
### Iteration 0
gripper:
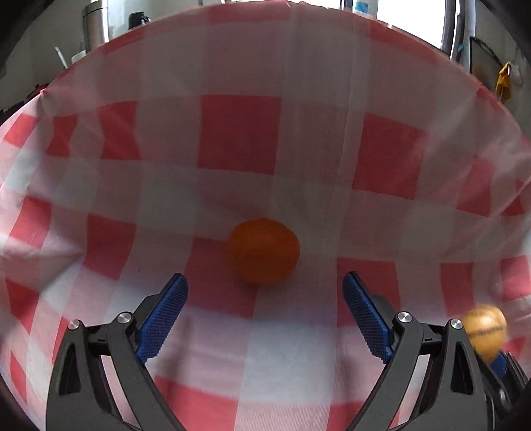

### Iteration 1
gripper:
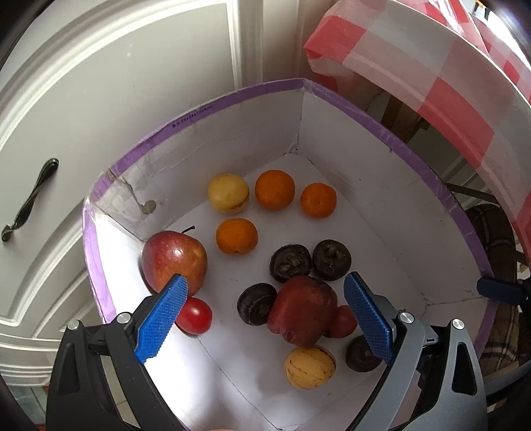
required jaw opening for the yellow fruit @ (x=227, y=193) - 0.052 m.
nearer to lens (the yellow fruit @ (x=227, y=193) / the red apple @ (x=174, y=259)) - The red apple.
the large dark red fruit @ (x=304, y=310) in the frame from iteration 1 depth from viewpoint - 0.181 m.
